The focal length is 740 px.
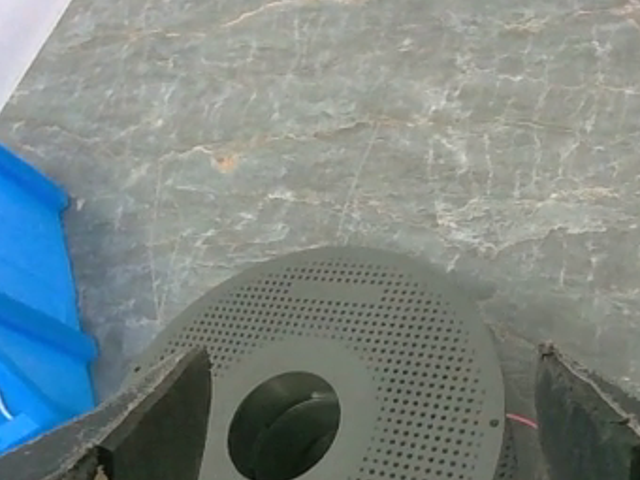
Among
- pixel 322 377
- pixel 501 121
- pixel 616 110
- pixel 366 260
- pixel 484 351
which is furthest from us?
pixel 501 121

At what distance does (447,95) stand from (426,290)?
18.4 cm

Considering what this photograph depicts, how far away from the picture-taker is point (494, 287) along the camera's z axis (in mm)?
402

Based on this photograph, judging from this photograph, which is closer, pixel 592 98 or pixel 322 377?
pixel 322 377

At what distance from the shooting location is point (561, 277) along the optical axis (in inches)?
15.27

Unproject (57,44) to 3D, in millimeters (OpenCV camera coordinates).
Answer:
(-230, -172, 677)

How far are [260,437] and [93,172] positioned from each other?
31.3cm

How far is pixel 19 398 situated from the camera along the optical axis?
41.1cm

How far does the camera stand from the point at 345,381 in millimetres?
326

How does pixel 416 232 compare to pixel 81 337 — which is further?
pixel 81 337

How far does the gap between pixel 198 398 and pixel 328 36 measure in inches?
17.13

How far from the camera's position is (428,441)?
289 mm

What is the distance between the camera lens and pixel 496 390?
28.6 centimetres

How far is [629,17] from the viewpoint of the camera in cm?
44.1

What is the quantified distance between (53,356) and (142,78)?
24.9cm

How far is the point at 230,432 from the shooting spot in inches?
13.25

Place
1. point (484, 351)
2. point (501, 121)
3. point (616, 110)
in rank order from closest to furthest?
1. point (484, 351)
2. point (616, 110)
3. point (501, 121)

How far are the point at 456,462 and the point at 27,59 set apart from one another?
0.601m

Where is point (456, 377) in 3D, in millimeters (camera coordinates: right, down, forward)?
(57, 57, 300)

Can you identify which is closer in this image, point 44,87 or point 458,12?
point 458,12

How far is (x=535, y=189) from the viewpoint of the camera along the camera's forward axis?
1.371 feet

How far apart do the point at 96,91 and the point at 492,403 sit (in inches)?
18.09

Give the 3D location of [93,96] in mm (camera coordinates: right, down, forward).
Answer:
(-184, -116, 623)
